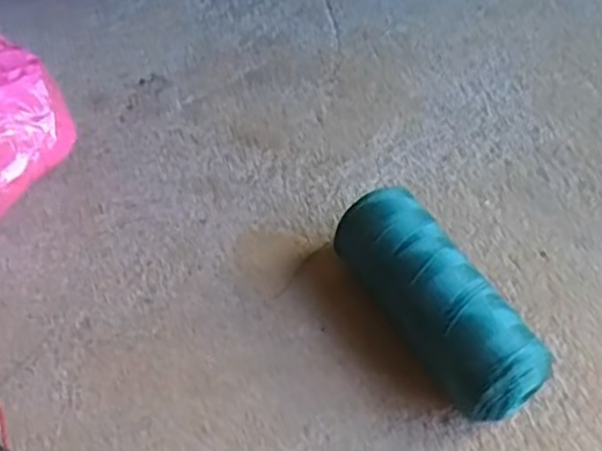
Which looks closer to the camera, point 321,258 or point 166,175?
point 321,258

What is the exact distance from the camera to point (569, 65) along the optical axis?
662 mm

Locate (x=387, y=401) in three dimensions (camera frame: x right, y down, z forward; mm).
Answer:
(57, 117, 483)

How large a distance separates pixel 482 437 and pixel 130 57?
1.567 ft

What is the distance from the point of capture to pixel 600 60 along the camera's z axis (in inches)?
26.05

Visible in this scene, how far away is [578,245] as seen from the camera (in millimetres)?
544

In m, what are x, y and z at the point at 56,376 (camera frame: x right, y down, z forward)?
(-0.167, 0.103, 0.502)

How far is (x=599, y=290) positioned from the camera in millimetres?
521

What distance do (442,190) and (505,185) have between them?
0.167 feet

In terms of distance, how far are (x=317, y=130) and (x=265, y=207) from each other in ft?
0.31

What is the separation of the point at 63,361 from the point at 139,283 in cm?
7.5

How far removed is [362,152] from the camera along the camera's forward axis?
1.992 ft

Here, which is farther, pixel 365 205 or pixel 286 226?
pixel 286 226

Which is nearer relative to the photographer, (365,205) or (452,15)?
(365,205)

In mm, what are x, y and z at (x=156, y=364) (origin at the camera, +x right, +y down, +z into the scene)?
(-100, 96, 506)

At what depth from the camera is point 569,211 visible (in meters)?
0.56

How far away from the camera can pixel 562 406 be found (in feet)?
1.54

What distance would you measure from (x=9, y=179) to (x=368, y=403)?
0.31 meters

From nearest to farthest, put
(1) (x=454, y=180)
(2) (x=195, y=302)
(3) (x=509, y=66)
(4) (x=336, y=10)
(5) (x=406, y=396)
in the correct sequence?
(5) (x=406, y=396), (2) (x=195, y=302), (1) (x=454, y=180), (3) (x=509, y=66), (4) (x=336, y=10)

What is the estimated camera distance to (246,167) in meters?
0.61

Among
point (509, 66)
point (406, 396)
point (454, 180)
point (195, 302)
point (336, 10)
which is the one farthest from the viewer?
point (336, 10)

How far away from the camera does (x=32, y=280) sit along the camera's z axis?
54.9 centimetres

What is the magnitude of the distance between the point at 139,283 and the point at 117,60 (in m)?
0.27
